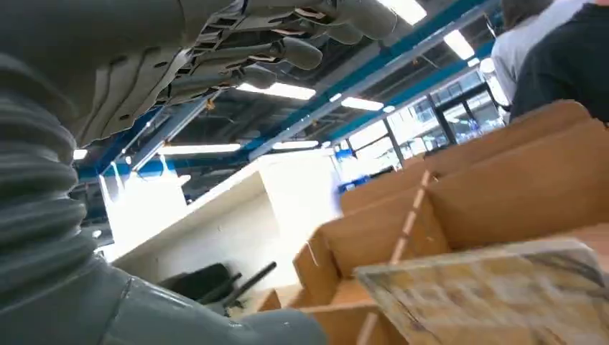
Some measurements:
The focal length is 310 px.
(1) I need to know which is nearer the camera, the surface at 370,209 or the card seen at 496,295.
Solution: The card seen at 496,295
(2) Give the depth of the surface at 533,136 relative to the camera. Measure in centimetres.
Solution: Roughly 18.6cm
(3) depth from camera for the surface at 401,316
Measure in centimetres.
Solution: Roughly 9.2cm
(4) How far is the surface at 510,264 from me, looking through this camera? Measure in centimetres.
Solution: Roughly 6.5cm
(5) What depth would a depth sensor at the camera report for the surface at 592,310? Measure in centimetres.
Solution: Roughly 6.3cm
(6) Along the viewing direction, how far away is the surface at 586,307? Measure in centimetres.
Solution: Roughly 6.3cm
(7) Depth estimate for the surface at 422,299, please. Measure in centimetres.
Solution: Roughly 8.4cm
